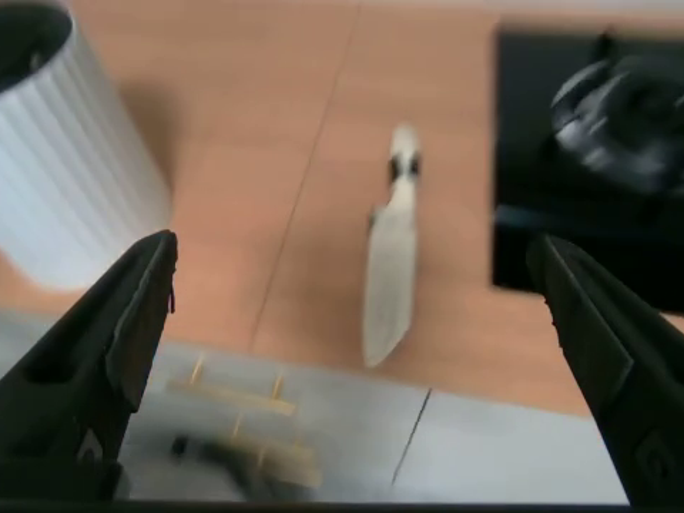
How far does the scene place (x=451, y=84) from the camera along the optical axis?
0.577 m

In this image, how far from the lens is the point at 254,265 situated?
0.437 m

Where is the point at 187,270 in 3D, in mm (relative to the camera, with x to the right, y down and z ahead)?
(-146, 13, 435)

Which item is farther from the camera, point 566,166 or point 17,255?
point 566,166

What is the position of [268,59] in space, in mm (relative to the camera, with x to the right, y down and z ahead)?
(-96, -259, 606)

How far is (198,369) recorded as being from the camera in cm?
43.0

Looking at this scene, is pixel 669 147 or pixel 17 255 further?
pixel 669 147

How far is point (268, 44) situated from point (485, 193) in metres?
0.358

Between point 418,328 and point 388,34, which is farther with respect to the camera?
point 388,34

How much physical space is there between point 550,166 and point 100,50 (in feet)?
1.970

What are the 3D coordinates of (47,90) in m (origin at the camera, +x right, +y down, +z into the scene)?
(-0.188, -0.107, 0.288)

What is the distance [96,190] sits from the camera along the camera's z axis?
0.356 m

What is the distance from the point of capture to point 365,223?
1.526ft

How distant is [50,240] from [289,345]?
0.208 m

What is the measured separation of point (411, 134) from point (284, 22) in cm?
28.8

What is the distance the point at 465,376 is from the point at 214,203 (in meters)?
0.294

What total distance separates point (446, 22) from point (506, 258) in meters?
0.386

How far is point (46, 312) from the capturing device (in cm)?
40.8

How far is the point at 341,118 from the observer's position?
54.4 cm

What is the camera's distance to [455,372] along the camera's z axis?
0.388m

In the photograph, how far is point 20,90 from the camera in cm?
27.3
